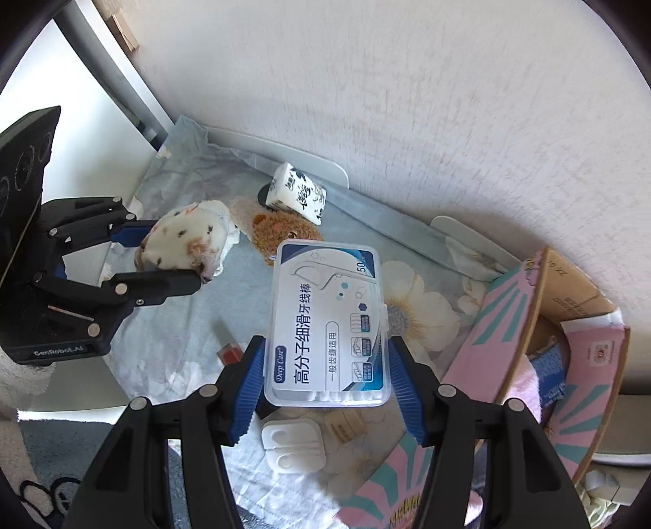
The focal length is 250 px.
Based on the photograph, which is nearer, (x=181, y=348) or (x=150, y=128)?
(x=181, y=348)

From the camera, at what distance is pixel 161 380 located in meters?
0.230

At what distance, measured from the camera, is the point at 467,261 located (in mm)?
221

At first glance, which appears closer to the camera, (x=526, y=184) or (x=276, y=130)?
(x=526, y=184)

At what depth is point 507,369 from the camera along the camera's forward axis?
11.4cm

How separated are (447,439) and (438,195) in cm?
19.7

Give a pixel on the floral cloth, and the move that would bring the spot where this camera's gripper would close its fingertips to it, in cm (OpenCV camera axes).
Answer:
[204, 338], offset (-13.0, 2.9, 11.0)

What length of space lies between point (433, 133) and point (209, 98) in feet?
0.844

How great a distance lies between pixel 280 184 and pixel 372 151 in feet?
0.287

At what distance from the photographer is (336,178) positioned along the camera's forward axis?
0.253 meters

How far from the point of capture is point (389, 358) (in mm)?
111

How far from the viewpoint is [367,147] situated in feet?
0.634

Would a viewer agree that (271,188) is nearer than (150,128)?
Yes

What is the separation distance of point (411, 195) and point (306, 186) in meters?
0.103

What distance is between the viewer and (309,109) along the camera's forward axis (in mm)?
183

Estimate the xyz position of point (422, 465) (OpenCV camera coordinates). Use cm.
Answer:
(7.3, 14.0, 13.5)

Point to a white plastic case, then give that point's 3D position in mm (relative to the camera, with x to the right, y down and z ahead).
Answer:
(293, 446), at (-28, 156, 191)

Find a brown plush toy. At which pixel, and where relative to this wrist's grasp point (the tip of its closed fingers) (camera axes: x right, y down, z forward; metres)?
[281, 232], offset (-0.038, -0.075, 0.080)

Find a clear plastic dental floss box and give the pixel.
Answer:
(326, 322)

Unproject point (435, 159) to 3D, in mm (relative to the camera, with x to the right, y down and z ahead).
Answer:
(86, -91, 162)

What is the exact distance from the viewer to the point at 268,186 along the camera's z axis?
0.807ft
